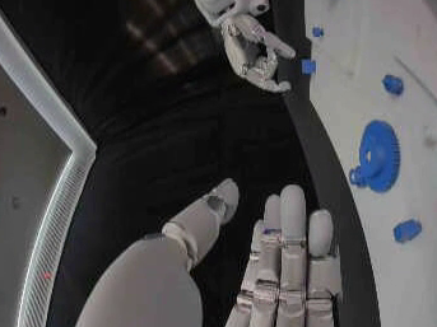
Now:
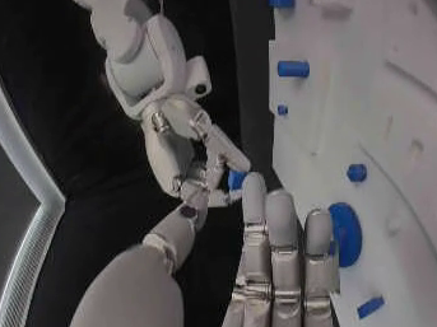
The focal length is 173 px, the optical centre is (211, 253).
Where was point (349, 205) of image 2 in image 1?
[386, 121]
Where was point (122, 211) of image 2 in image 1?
[154, 153]
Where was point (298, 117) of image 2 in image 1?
[333, 38]
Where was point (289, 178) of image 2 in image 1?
[327, 102]
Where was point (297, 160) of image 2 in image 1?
[334, 86]
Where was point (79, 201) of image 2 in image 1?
[110, 147]
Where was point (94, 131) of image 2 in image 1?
[123, 78]
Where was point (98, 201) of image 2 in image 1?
[130, 146]
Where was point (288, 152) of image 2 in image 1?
[325, 79]
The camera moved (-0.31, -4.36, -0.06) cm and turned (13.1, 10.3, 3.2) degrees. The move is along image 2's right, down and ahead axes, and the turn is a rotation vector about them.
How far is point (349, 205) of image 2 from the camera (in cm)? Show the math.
In image 1: (386, 121)
Lens distortion: too large to triangulate
Depth ≈ 14.7 cm
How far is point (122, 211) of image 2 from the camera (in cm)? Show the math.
In image 1: (154, 153)
Lens distortion: too large to triangulate
Depth ≈ 105.8 cm
